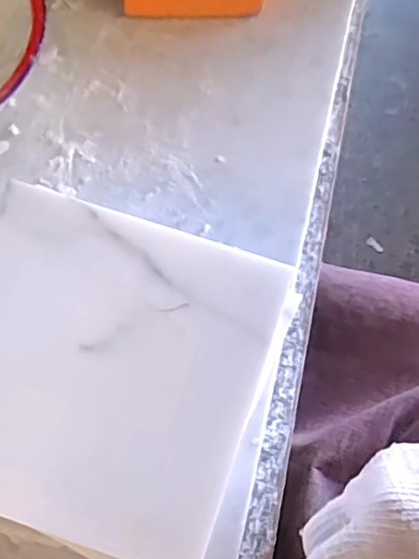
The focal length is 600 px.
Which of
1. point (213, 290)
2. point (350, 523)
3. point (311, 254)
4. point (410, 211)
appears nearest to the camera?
point (350, 523)

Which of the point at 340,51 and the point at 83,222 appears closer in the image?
the point at 83,222

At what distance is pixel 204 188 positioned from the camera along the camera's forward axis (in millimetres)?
381

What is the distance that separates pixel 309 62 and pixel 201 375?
24.6 cm

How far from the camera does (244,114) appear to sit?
15.93 inches

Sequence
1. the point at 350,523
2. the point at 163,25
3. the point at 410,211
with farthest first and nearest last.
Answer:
1. the point at 410,211
2. the point at 163,25
3. the point at 350,523

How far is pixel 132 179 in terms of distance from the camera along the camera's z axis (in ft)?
1.260

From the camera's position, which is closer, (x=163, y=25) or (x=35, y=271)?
(x=35, y=271)

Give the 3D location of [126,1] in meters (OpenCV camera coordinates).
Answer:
(-0.056, -0.182, 0.419)

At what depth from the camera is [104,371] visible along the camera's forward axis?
0.276m

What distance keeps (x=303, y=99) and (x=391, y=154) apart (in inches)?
37.14

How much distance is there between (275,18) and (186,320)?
0.787 feet

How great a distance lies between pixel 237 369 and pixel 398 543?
0.101m

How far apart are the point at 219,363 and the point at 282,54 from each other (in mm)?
238

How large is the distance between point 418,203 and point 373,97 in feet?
0.829

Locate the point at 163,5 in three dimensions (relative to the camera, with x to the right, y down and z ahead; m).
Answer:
(-0.030, -0.180, 0.419)

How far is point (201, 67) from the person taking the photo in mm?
412

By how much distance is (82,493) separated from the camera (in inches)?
9.92

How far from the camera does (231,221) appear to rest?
372mm

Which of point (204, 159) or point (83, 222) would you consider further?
point (204, 159)

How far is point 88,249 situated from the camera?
0.300 m

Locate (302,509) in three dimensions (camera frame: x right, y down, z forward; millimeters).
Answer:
(57, 142, 359)

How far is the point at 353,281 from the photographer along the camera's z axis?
19.70 inches
